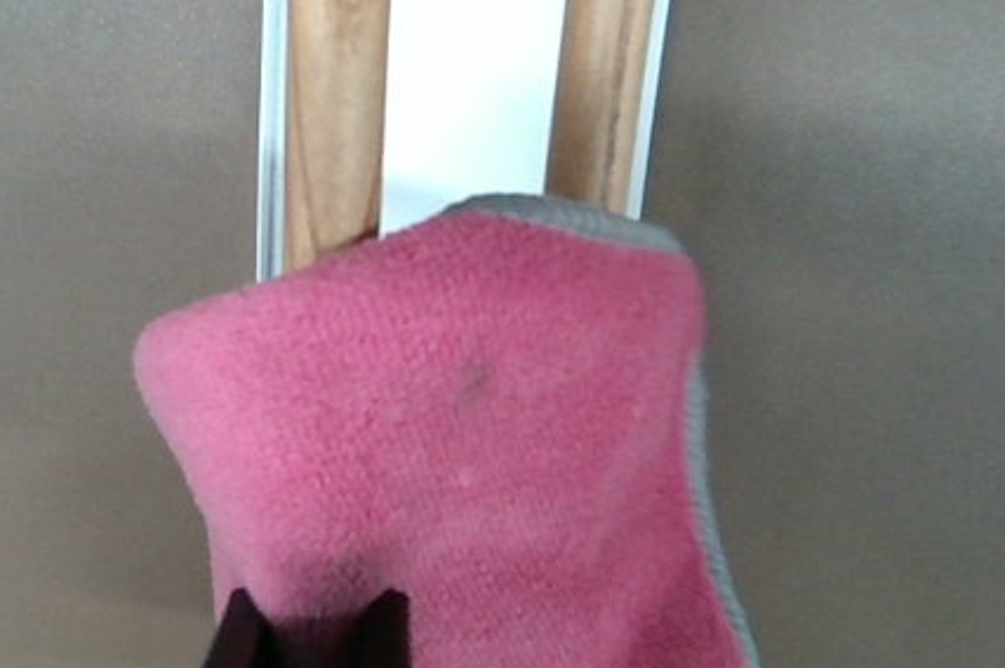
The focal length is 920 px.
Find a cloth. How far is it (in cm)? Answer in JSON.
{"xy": [448, 417], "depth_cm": 14.0}
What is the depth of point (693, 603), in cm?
17.6
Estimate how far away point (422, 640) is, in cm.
15.4
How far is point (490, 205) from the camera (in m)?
0.142
